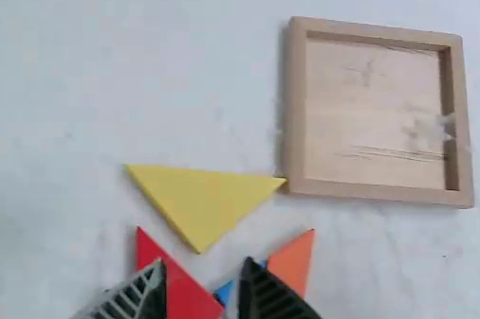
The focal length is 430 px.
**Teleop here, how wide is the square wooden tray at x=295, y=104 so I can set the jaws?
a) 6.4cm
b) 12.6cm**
b)

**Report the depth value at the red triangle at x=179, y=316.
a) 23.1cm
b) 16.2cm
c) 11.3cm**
a)

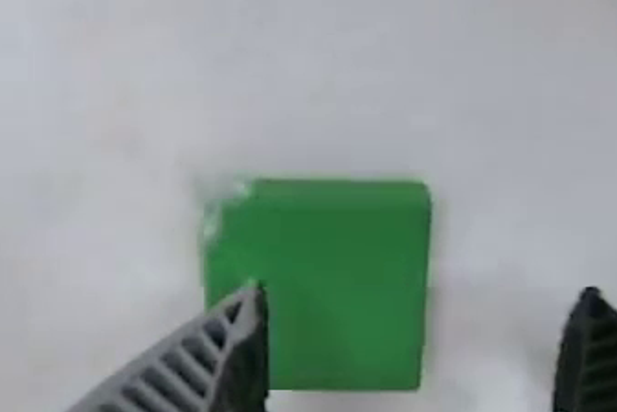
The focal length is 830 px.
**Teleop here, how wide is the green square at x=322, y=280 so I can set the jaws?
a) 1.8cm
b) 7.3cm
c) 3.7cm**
c)

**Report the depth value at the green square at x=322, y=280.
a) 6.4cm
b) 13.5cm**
b)

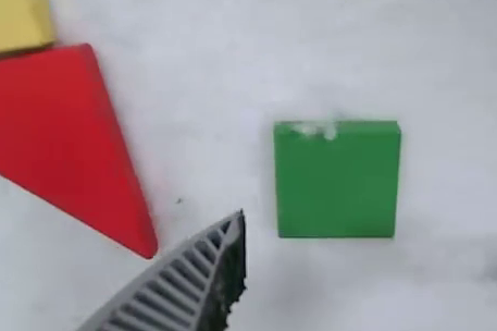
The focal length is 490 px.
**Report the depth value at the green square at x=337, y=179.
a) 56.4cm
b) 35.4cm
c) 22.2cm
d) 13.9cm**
d)

